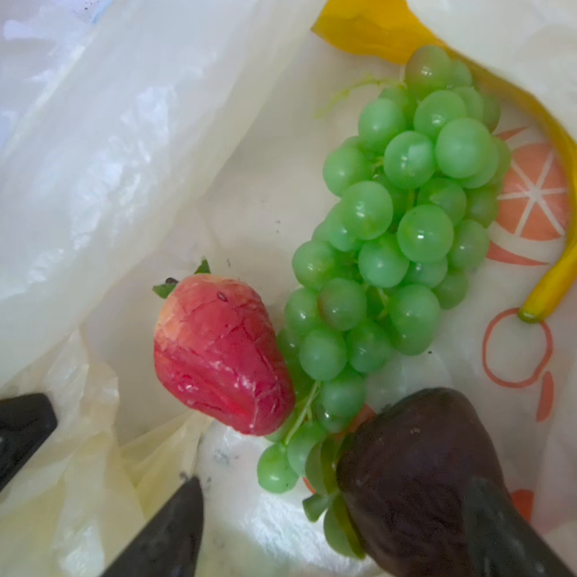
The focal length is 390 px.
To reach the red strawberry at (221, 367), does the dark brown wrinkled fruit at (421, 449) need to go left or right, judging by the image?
Left

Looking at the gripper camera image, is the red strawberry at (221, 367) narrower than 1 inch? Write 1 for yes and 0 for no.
0

